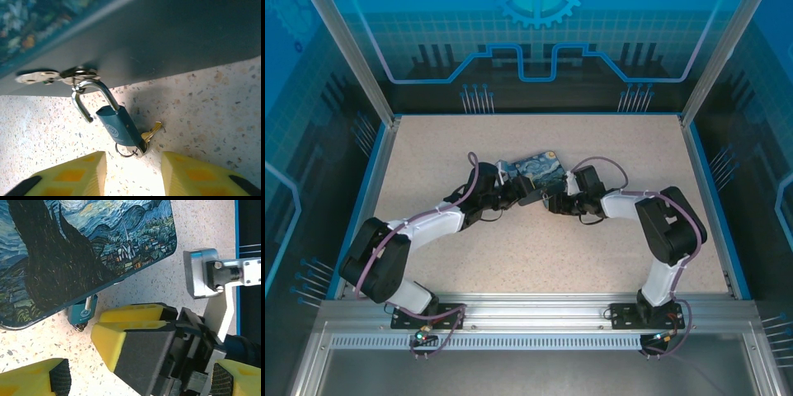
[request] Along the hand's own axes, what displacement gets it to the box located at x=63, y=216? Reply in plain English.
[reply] In the tool frame, the box located at x=63, y=216 is offset from the fingertips by 41 mm left, 47 mm up and 61 mm forward.
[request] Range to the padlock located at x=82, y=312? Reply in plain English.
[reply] Along the camera's viewing axis, the padlock located at x=82, y=312 is 209 mm out.
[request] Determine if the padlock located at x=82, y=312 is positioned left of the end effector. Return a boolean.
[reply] true
